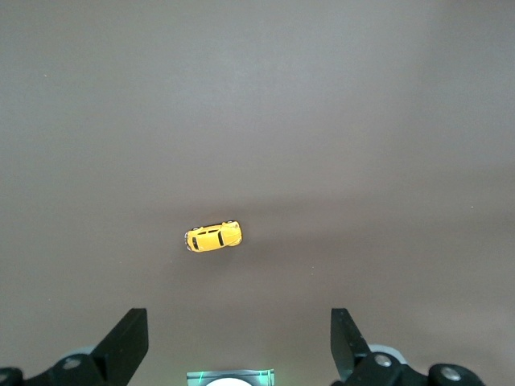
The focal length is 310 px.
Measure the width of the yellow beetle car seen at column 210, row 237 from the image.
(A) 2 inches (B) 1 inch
A
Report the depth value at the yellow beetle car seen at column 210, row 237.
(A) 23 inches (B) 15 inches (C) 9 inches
A
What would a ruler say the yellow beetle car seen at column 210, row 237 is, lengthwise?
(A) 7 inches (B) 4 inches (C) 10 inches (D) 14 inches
B
